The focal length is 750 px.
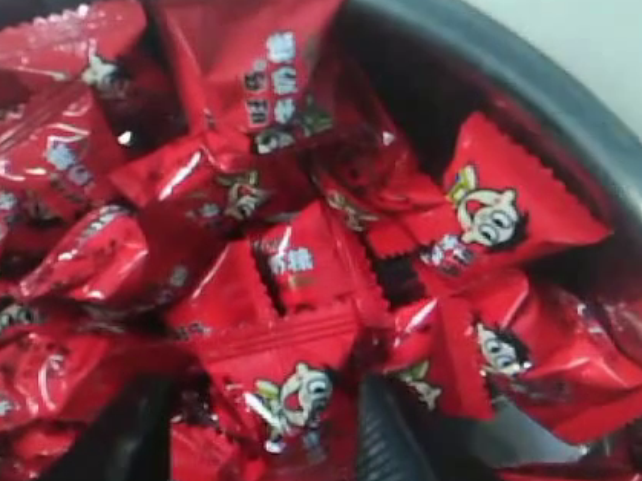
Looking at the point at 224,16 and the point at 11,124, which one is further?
the point at 11,124

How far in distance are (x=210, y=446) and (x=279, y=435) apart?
0.017 meters

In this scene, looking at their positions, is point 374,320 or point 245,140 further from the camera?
point 374,320

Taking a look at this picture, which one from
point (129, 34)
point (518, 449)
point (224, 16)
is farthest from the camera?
point (518, 449)

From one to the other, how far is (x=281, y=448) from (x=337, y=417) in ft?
0.039

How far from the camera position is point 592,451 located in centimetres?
16.0

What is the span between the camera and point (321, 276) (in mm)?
150

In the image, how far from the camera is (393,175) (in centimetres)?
14.5

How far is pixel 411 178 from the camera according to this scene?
146 mm

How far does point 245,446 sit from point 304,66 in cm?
7.4

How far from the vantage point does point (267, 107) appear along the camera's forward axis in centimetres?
12.2

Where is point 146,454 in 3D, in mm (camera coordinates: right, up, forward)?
(-22, -27, 95)

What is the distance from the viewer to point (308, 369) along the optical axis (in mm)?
139

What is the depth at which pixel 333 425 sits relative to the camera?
0.462 feet

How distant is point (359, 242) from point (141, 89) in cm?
5.4

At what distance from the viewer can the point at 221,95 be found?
0.398 feet

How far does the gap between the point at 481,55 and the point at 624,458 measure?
8.5cm

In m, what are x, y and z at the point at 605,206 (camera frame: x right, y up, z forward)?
(0.046, 0.006, 0.127)

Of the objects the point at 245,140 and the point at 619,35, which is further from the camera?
the point at 619,35

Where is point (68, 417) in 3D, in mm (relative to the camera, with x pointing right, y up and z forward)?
(-48, -34, 142)

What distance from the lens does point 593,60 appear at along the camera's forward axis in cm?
15.6

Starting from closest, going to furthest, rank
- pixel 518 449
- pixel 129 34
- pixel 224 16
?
pixel 224 16 → pixel 129 34 → pixel 518 449

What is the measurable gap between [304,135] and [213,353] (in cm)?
4.5
